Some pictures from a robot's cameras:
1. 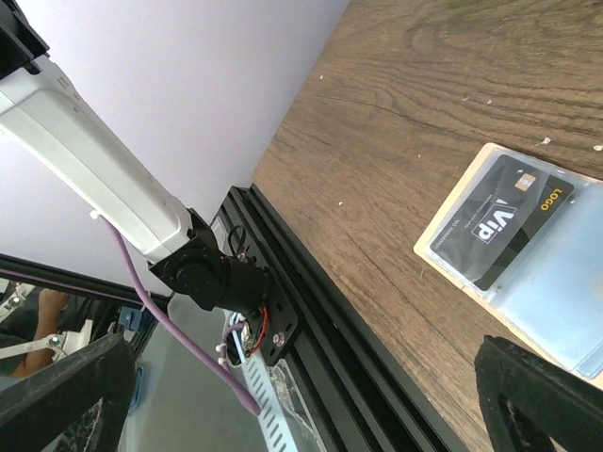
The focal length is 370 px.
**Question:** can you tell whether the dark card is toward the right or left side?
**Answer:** Right

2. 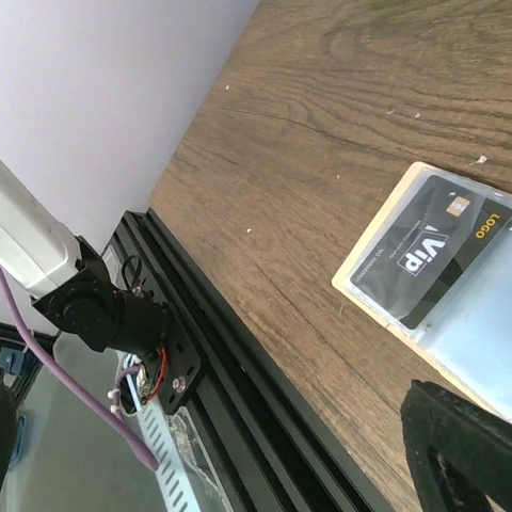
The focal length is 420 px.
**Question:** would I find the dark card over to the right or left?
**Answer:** Right

